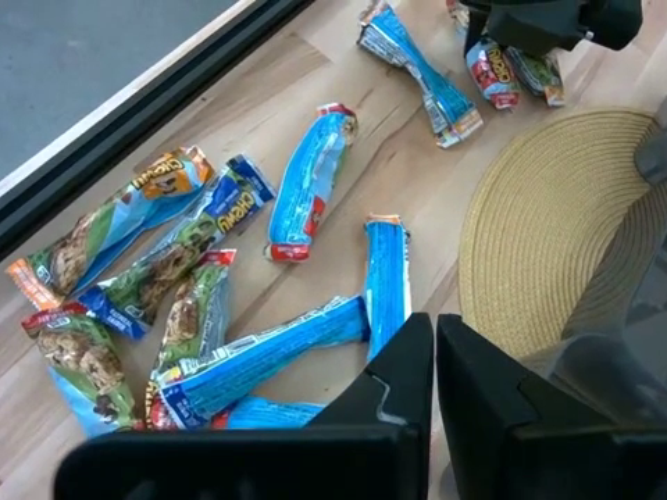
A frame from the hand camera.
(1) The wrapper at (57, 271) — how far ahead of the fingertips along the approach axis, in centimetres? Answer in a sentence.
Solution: Looking down the gripper's axis, the fingertips are behind the wrapper at (57, 271) by 14.3 cm.
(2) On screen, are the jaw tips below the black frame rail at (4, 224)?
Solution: Yes.
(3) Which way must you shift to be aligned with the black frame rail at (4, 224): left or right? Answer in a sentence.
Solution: The black frame rail at (4, 224) lies to the gripper's left.
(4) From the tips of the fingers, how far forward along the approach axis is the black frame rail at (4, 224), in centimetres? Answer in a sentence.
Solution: To be level with the black frame rail at (4, 224), the gripper must still advance 16.0 cm.
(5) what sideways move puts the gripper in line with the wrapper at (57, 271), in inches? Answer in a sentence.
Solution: Measured sideways from the fingers, the position of the wrapper at (57, 271) is 8.1 in left.
